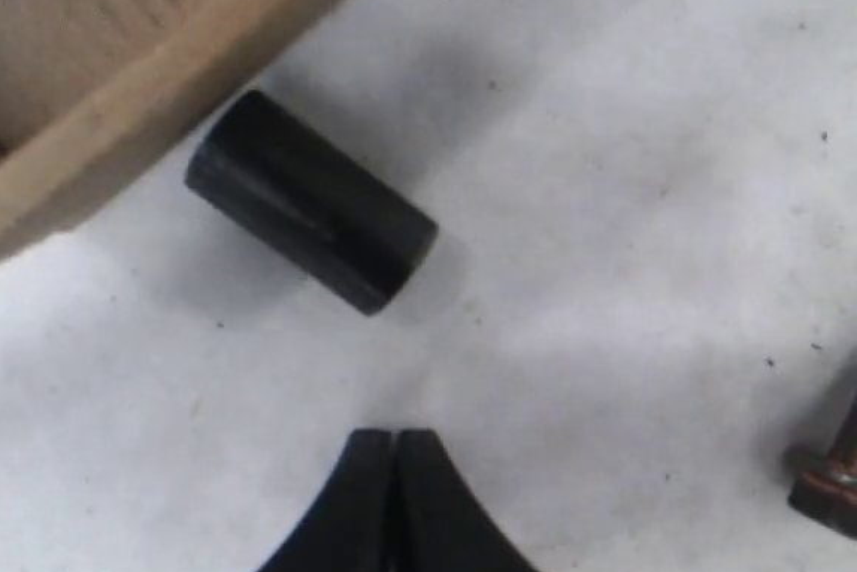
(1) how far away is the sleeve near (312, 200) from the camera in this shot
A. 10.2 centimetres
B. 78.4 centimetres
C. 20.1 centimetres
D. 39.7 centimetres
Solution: A.
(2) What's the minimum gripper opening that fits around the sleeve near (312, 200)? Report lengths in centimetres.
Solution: 1.7 centimetres
